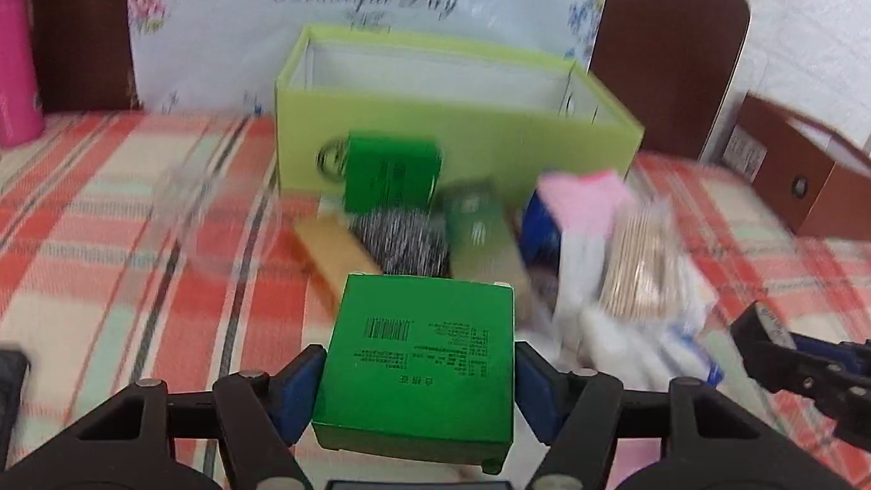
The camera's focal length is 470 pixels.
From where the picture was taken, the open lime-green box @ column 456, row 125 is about 31.9 cm away.
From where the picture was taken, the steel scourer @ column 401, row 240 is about 27.9 cm away.
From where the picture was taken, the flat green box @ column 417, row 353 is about 13.7 cm away.
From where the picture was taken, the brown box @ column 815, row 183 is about 39.5 cm away.
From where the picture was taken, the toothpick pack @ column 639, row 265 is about 27.2 cm away.
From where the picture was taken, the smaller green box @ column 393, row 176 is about 32.1 cm away.
